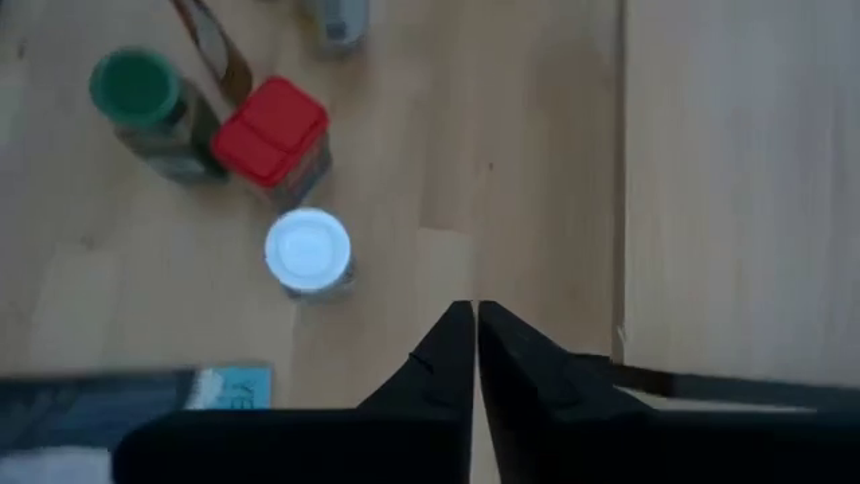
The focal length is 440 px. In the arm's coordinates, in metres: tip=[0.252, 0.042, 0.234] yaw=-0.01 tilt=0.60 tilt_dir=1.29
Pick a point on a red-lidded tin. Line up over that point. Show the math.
Red-lidded tin: at (270, 141)
Going straight down, the gripper lands at: (389, 334)
Gap right in the image ≈ -0.083 m
Gap up in the image ≈ 0.112 m
Image right, in the arm's axes = (cos(yaw), sin(yaw)) = (cos(-0.01), sin(-0.01)) = (1.000, -0.010)
Image up, in the arm's axes = (-sin(yaw), cos(yaw)) = (0.010, 1.000)
Move = gap right × image right + gap up × image up = -0.083 × (1.000, -0.010) + 0.112 × (0.010, 1.000) = (-0.082, 0.113) m
New position = tip + move = (0.252, 0.042) + (-0.082, 0.113) = (0.170, 0.155) m
Distance to move = √((-0.082)² + 0.113²) = 0.140 m
Lined up before moving (within 0.02 m)? 0.140 ≥ 0.02, so no
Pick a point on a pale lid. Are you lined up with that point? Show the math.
Pale lid: at (309, 248)
Going straight down, the gripper lands at: (389, 334)
Gap right in the image ≈ -0.053 m
Gap up in the image ≈ 0.042 m
Image right, in the arm's axes = (cos(yaw), sin(yaw)) = (cos(-0.01), sin(-0.01)) = (1.000, -0.010)
Image up, in the arm's axes = (-sin(yaw), cos(yaw)) = (0.010, 1.000)
Move = gap right × image right + gap up × image up = -0.053 × (1.000, -0.010) + 0.042 × (0.010, 1.000) = (-0.053, 0.043) m
New position = tip + move = (0.252, 0.042) + (-0.053, 0.043) = (0.199, 0.085) m
Distance to move = √((-0.053)² + 0.043²) = 0.068 m
Lined up (within 0.02 m)? 0.068 ≥ 0.02, so no
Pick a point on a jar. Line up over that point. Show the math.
Jar: at (156, 109)
Going straight down, the gripper lands at: (389, 334)
Gap right in the image ≈ -0.139 m
Gap up in the image ≈ 0.116 m
Image right, in the arm's axes = (cos(yaw), sin(yaw)) = (cos(-0.01), sin(-0.01)) = (1.000, -0.010)
Image up, in the arm's axes = (-sin(yaw), cos(yaw)) = (0.010, 1.000)
Move = gap right × image right + gap up × image up = -0.139 × (1.000, -0.010) + 0.116 × (0.010, 1.000) = (-0.138, 0.117) m
New position = tip + move = (0.252, 0.042) + (-0.138, 0.117) = (0.114, 0.159) m
Distance to move = √((-0.138)² + 0.117²) = 0.181 m
Lined up before moving (within 0.02 m)? 0.181 ≥ 0.02, so no
